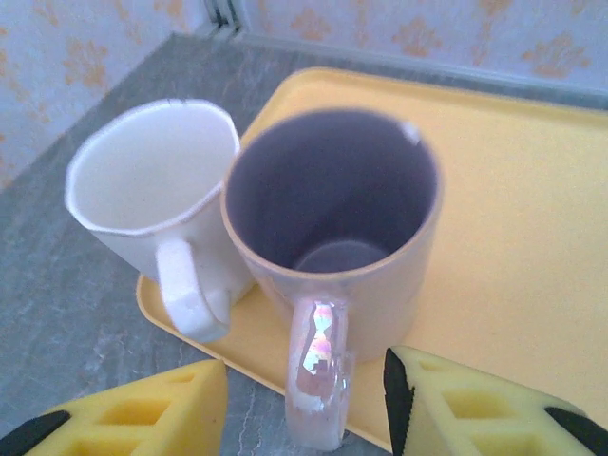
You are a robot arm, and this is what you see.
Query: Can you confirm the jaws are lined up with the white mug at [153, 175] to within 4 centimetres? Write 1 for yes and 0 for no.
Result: 0
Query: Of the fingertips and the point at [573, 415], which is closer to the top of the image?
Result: The fingertips are nearer the top of the image than the point at [573, 415].
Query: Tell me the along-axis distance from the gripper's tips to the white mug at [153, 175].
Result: Approx. 12.2 centimetres.
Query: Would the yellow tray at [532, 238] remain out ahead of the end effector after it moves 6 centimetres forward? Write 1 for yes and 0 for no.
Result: 1
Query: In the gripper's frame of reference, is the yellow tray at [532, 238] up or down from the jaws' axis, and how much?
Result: Move 3.8 centimetres down.
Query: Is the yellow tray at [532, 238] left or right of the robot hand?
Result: I'm going with right.
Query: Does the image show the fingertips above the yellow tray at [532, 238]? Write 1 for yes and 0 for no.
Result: 0.
